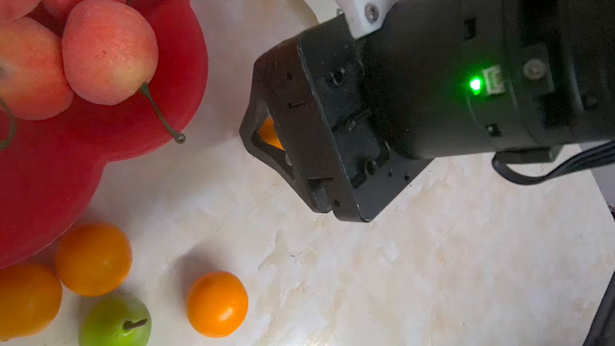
To slide the green fruit at pixel (116, 330) away from the orange ball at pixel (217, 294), which way do I push it, left or right, from the camera's view?
left

A point further along the ray from the green fruit at pixel (116, 330) past the orange ball lies on which side of the orange ball, right or left?
right

